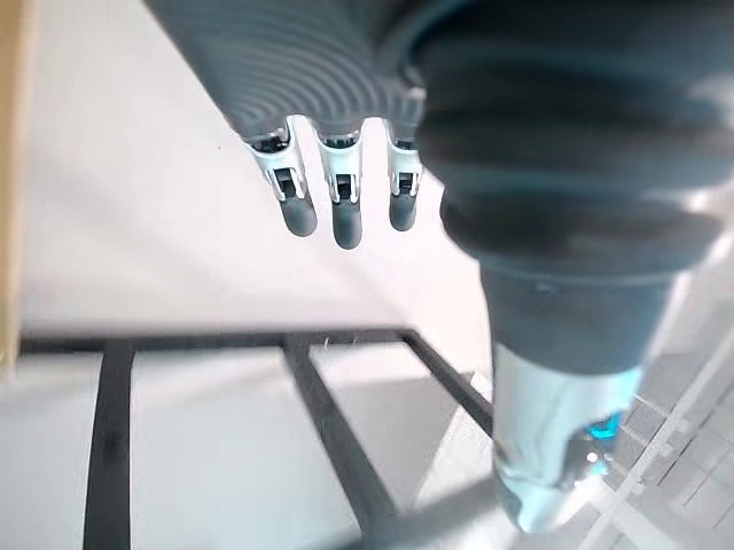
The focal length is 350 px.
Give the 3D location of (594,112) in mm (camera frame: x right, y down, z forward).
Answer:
(25, -19, 39)

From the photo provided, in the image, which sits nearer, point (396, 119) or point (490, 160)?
point (490, 160)

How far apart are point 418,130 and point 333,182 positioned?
3.12 inches

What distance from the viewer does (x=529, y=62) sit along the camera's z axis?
0.041m

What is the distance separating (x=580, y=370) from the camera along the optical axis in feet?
0.174

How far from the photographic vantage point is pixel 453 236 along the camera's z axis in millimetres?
67

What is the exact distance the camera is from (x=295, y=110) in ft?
0.242

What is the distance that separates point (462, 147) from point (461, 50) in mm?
12

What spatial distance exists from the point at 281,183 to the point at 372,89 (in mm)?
74

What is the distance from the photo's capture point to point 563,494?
66 mm

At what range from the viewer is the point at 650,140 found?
3.9 centimetres

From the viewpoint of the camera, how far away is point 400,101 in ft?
0.217

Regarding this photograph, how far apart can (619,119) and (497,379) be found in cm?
5.4

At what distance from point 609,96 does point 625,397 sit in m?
0.045

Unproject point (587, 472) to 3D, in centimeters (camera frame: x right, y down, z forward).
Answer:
(3.9, 3.5, 6.3)

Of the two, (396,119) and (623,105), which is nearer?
(623,105)

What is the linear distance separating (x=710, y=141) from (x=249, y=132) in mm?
91

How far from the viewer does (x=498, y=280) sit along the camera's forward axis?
0.061 meters

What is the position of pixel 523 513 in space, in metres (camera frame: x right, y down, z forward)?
(0.032, 0.050, 0.075)

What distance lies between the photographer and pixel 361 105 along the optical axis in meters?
0.067
